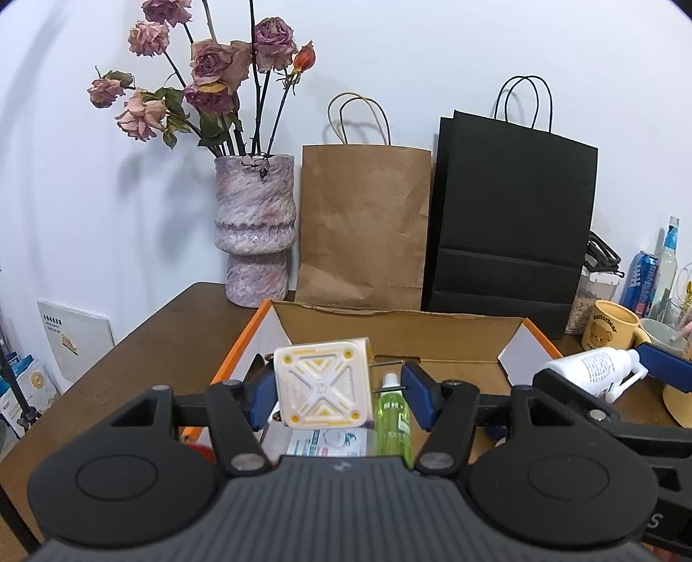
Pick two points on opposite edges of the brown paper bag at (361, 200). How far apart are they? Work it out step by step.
Real size ≈ 20.3 cm
Endpoints: (301, 197), (428, 205)
Size in the image = √((428 − 301)² + (205 − 197)²) = 127 px
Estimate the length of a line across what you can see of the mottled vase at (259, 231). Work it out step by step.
Real size ≈ 12.3 cm
Endpoints: (216, 231), (295, 231)
Size in the image = 295 − 216 = 79 px
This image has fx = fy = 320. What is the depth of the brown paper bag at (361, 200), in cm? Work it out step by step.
Distance from the camera = focal length × real size ÷ size in the image = 320 × 20.3 ÷ 127 = 51.1 cm
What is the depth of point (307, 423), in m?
0.127
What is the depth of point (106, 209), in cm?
59.5
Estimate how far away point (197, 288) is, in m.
0.570
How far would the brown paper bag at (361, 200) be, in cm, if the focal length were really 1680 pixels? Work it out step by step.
Distance from the camera = focal length × real size ÷ size in the image = 1680 × 20.3 ÷ 127 = 268.5 cm
